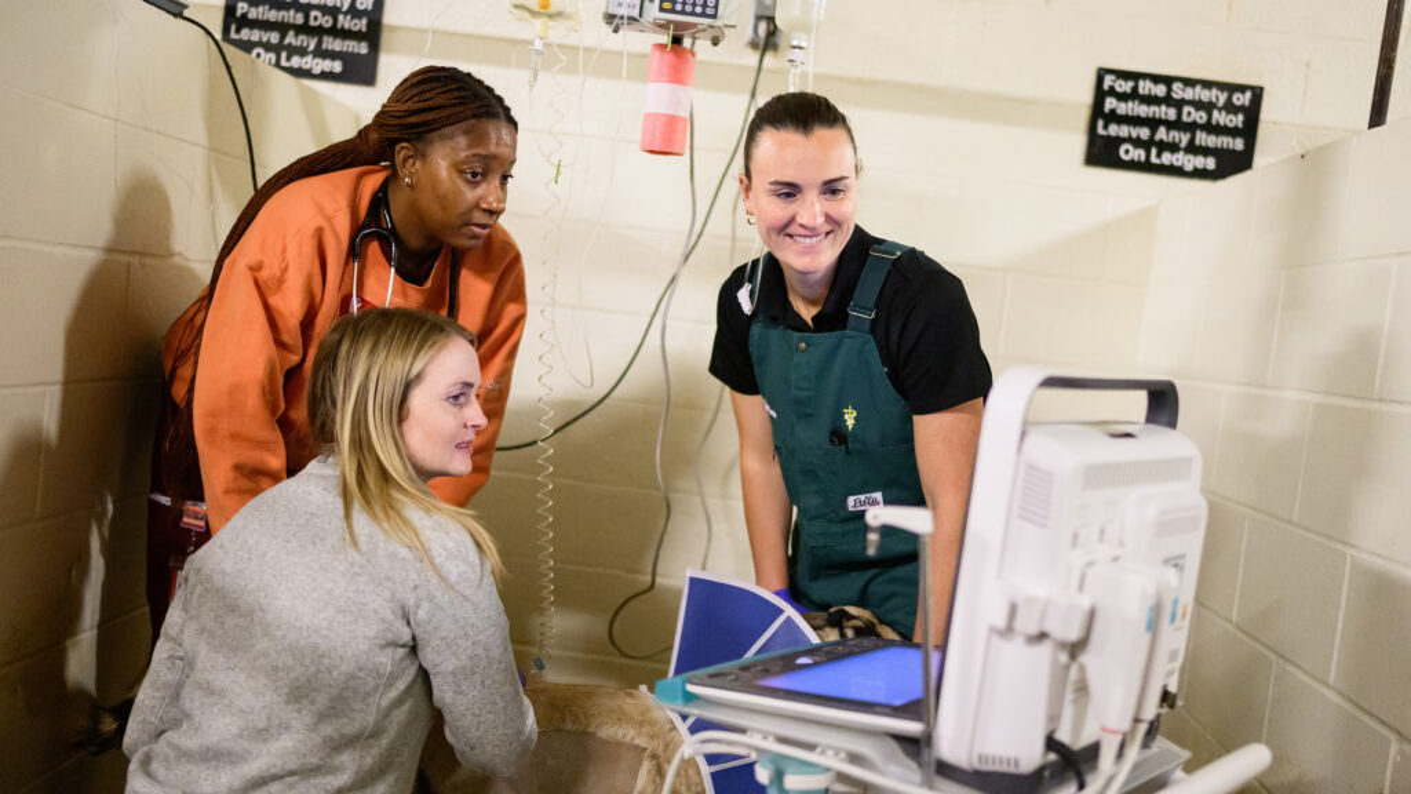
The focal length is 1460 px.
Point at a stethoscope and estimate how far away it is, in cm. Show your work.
Location: (393, 251)
Opposite edges: (363, 222), (456, 313)
Apparent size = sqrt((456 - 363)^2 + (313 - 222)^2) = 130 px
Physical size: about 18.6 cm
Distance = focal length * physical size / apparent size = 1460 * 18.6 / 130 = 208.9 cm
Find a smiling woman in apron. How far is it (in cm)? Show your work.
Location: (841, 377)
Opposite edges: (799, 97), (883, 622)
Apparent size = sqrt((883 - 799)^2 + (622 - 97)^2) = 532 px
Physical size: about 74.4 cm
Distance = focal length * physical size / apparent size = 1460 * 74.4 / 532 = 204.2 cm
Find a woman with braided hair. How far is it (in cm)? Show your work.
Location: (321, 275)
Opposite edges: (149, 601), (500, 97)
Apparent size = sqrt((500 - 149)^2 + (601 - 97)^2) = 614 px
Physical size: about 86.8 cm
Distance = focal length * physical size / apparent size = 1460 * 86.8 / 614 = 206.4 cm
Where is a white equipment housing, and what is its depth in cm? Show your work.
Location: (1060, 574)
Opposite edges: (1006, 772), (1125, 382)
Apparent size = sqrt((1125 - 1006)^2 + (772 - 382)^2) = 408 px
Physical size: about 37.2 cm
Distance = focal length * physical size / apparent size = 1460 * 37.2 / 408 = 133.1 cm
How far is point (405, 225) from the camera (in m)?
2.104
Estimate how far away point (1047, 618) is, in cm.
131.3
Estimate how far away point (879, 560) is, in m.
2.086
